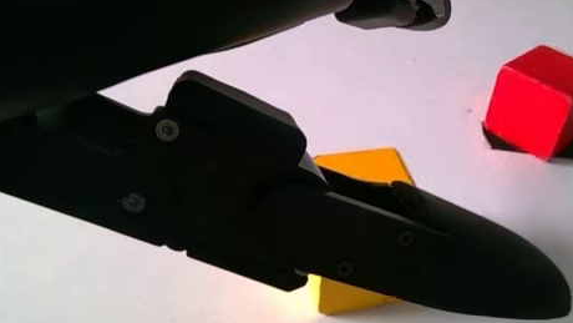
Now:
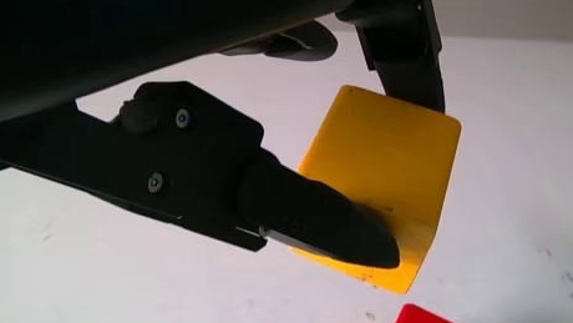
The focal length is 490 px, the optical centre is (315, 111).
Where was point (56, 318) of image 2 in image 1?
[282, 49]
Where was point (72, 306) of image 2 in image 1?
[292, 45]
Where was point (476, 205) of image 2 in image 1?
out of view
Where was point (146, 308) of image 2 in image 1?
[339, 55]
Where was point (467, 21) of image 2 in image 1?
out of view
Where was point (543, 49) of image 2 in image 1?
out of view
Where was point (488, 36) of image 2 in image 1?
out of view
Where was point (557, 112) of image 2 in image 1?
out of view
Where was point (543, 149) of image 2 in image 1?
out of view
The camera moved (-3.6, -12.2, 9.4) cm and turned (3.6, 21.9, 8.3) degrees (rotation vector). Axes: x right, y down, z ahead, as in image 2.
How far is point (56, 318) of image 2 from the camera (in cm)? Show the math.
In image 1: (282, 49)
Lens distortion: small
Corrected for the turn = (282, 49) rotated by (-3.6, -21.9, -8.3) degrees = (72, 96)
Disparity in y = 96 - 318 = -222 px
Pixels from centre = 96 - 111 = -15 px
Depth = (focal length * move down - pixels from centre * move ahead) / disparity = (490 * (-12.2) - (-15) * 9.4) / (-222) = (-5978 - (-141)) / (-222) = -5837 / (-222) = 26.3 cm
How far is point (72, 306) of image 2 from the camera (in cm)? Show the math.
In image 1: (292, 45)
Lens distortion: small
Corrected for the turn = (292, 45) rotated by (-3.6, -21.9, -8.3) degrees = (84, 90)
Disparity in y = 90 - 306 = -216 px
Pixels from centre = 90 - 111 = -21 px
Depth = (focal length * move down - pixels from centre * move ahead) / disparity = (490 * (-12.2) - (-21) * 9.4) / (-216) = (-5978 - (-197.4)) / (-216) = -5780.6 / (-216) = 26.8 cm
